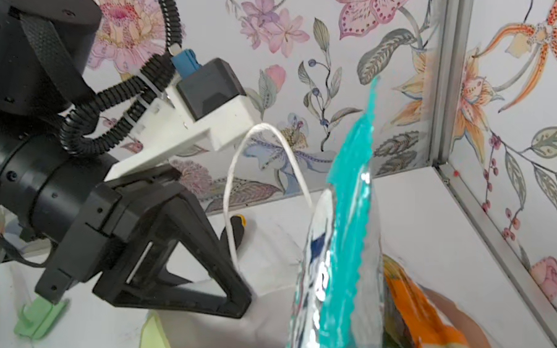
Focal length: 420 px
Q1. Is the point at 396,68 farther from the camera than the point at 110,131?
A1. Yes.

Q2. How far does the point at 439,49 lie from the point of view of this shot?
A2. 623 mm.

Q3. The point at 1,36 is how far from the camera?
A3. 224 mm.

Q4. How far from the point at 324,10 is the point at 1,36?
A4. 426 mm.

Q5. Depth reading at the point at 50,57?
A5. 225 mm.

Q6. Measure how far the point at 110,131 and the point at 498,123 are from each other.
A6. 509 mm.

